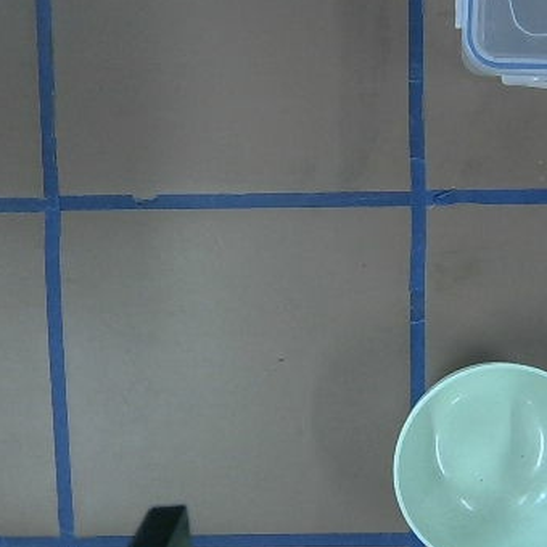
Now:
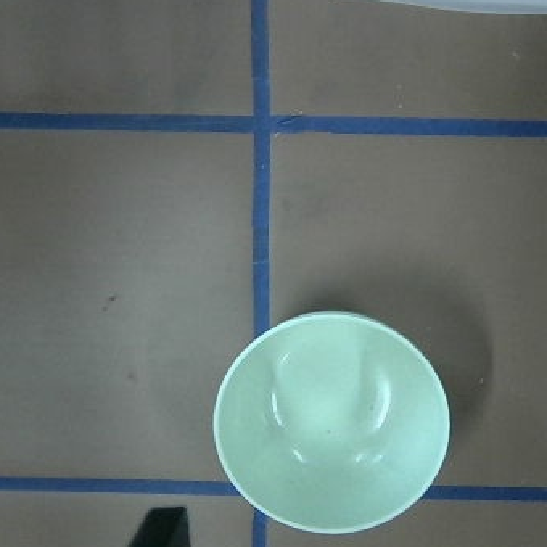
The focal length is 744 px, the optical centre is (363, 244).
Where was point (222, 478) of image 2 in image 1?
[384, 529]
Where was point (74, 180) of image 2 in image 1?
[250, 254]
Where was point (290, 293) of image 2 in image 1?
[444, 349]
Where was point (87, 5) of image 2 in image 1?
[268, 101]
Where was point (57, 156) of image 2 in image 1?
[235, 233]
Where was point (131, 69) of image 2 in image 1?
[304, 155]
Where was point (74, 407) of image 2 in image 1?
[241, 465]
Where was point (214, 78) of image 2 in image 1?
[378, 159]
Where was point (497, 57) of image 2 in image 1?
out of view
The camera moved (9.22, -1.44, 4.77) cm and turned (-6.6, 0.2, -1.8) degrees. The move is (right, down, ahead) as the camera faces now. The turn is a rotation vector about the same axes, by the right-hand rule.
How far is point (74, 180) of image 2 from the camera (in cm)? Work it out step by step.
Match in image 1: (250, 254)
Lens distortion: small
Corrected for the turn = (250, 254) rotated by (6.6, -0.2, 1.8) degrees = (248, 164)
Parallax in x = 248 − 74 = 174 px
Pixels from centre = 248 − 363 = -115 px
Depth = (focal length × move right − pixels from centre × move ahead) ÷ parallax = (744 × 9.22 − (-115) × 4.77) ÷ 174 = (6859.68 − (-548.55)) ÷ 174 = 7408.23 ÷ 174 = 42.6 cm
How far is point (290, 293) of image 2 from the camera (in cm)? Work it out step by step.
Match in image 1: (444, 349)
Lens distortion: small
Corrected for the turn = (444, 349) rotated by (6.6, -0.2, 1.8) degrees = (439, 265)
Parallax in x = 439 − 290 = 149 px
Pixels from centre = 439 − 363 = 76 px
Depth = (focal length × move right − pixels from centre × move ahead) ÷ parallax = (744 × 9.22 − 76 × 4.77) ÷ 149 = (6859.68 − 362.52) ÷ 149 = 6497.16 ÷ 149 = 43.6 cm
